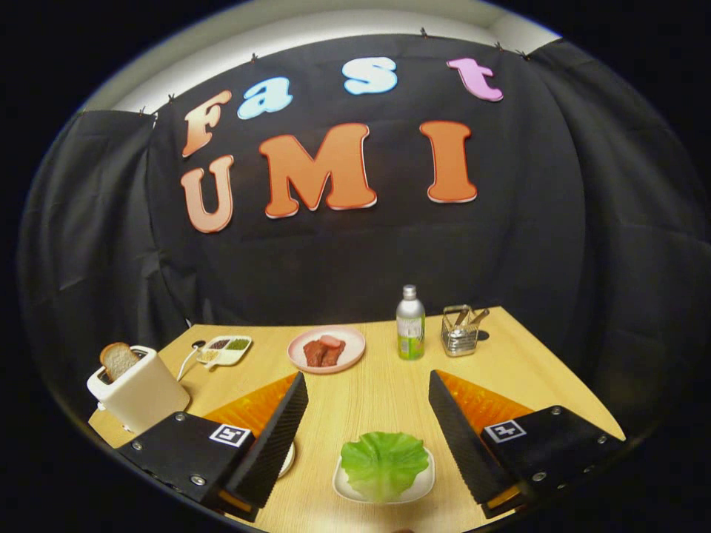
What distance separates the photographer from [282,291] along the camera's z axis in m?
0.874

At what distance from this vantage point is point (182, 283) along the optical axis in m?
0.990

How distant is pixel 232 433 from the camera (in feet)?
0.207

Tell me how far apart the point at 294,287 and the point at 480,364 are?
667 mm

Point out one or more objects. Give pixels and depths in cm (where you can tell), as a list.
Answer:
- white tray (344, 485)
- white toaster (138, 393)
- green-labelled bottle (410, 324): 49.2 cm
- small white divided dish (225, 349): 60.6 cm
- wire holder (463, 330)

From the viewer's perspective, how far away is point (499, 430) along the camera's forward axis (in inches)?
2.33

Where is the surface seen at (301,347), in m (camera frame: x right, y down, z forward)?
(-0.149, 0.252, 0.619)

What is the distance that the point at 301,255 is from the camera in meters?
0.821

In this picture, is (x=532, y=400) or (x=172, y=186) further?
(x=172, y=186)

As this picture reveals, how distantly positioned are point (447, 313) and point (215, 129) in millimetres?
1180

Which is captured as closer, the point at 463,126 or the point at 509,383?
the point at 509,383

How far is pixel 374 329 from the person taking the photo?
0.685m

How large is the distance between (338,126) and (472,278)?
0.733m

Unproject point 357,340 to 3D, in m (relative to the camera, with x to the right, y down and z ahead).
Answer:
(0.004, 0.227, 0.622)

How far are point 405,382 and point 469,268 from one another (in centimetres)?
48.4

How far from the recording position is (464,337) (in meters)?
0.480

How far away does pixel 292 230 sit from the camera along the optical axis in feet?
2.642

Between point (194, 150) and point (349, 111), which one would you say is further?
point (194, 150)
